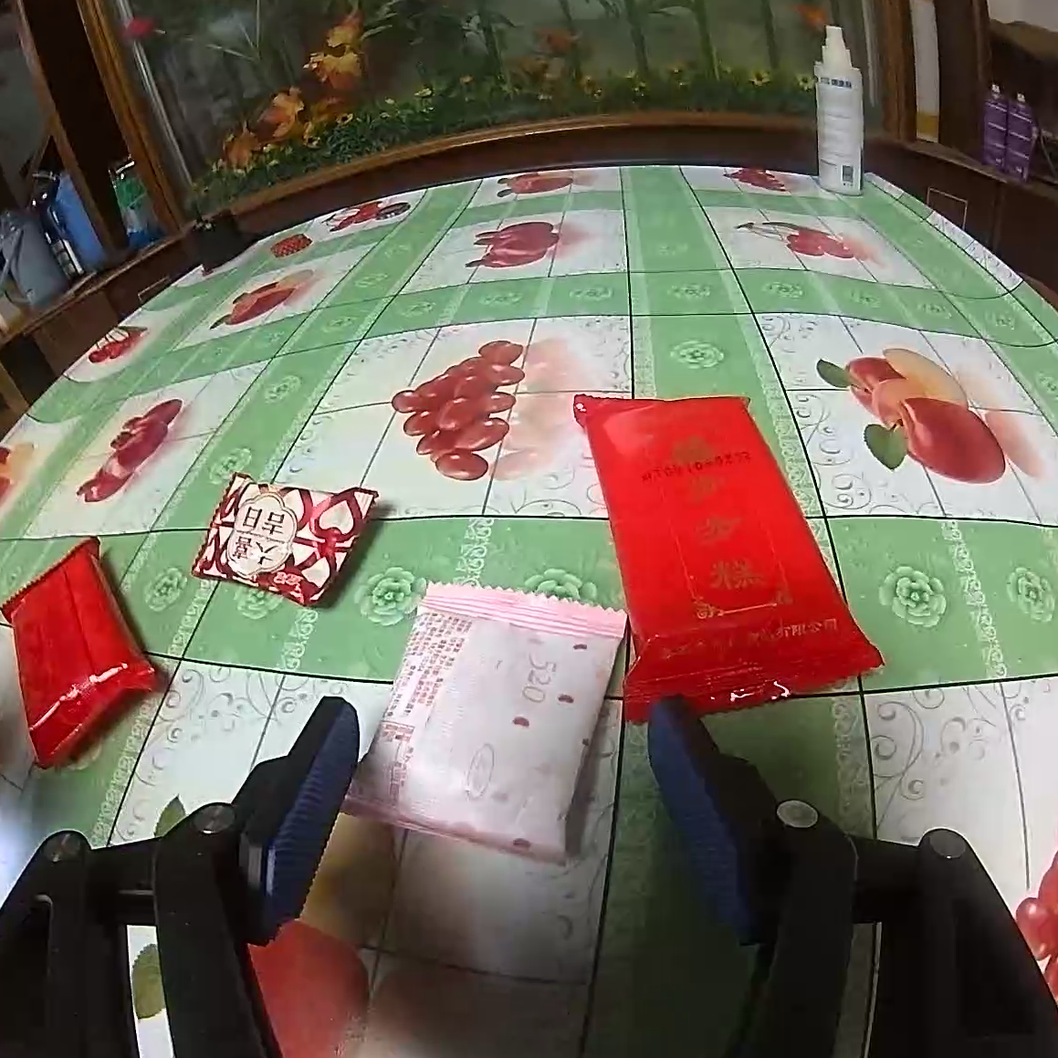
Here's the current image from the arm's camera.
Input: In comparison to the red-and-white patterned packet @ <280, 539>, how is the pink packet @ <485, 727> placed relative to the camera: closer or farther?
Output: closer
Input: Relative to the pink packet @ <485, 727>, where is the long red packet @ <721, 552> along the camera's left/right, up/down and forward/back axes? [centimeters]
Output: 6.0 centimeters to the right, then 3.7 centimeters up, then 1.9 centimeters forward
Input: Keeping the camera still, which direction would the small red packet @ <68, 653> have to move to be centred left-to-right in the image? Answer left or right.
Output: right
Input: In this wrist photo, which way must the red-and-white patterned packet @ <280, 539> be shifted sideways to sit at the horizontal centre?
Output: right
